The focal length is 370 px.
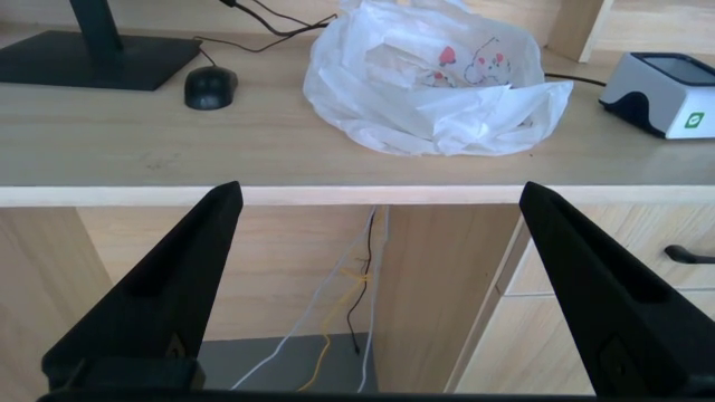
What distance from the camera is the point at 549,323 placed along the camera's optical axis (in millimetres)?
444

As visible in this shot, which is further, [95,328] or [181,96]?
[181,96]

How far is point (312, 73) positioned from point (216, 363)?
102.3 cm

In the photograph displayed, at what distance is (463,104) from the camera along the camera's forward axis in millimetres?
242

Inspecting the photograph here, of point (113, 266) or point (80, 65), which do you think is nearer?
point (80, 65)

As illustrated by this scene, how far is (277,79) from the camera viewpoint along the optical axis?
487 millimetres

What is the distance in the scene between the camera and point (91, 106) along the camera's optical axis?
39.0 centimetres

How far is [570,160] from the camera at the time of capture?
354 mm

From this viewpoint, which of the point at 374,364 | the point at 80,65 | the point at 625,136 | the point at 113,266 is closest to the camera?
the point at 625,136

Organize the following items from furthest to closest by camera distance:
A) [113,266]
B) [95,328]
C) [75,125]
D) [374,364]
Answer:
[374,364] → [113,266] → [75,125] → [95,328]

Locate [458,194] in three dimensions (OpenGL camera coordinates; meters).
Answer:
(0.086, 0.013, -0.302)

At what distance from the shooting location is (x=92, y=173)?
0.952 feet

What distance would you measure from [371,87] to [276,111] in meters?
0.132

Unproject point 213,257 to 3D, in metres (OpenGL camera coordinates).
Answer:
(-0.041, -0.014, -0.107)

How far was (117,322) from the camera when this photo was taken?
0.240 feet

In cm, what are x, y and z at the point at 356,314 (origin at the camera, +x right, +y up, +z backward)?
(0.9, -31.5, -111.6)

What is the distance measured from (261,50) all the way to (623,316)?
62.2 centimetres

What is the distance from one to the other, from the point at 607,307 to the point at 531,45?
384 millimetres

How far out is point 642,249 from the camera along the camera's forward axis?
1.264 ft

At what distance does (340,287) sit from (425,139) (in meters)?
0.791

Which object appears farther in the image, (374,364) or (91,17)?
(374,364)

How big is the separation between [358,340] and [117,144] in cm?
98.5

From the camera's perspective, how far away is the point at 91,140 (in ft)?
1.092
